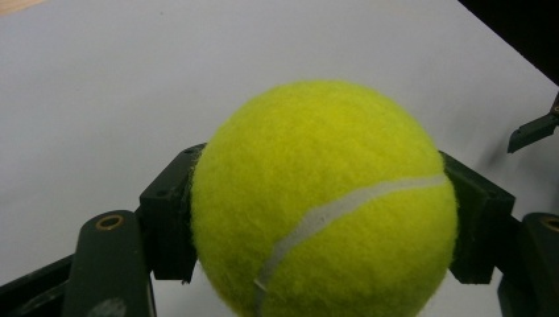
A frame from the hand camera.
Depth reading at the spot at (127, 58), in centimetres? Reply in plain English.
Approximately 22.9 cm.
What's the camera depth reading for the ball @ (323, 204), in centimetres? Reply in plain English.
4.4 cm or so.
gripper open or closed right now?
Closed around a tennis ball
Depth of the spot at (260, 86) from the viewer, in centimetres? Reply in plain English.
Depth: 25.5 cm.
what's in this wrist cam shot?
A yellow-green tennis ball with a white seam sits between two dark gripper fingers, above a plain light grey surface.
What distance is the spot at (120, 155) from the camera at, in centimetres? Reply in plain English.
20.1 cm or so.
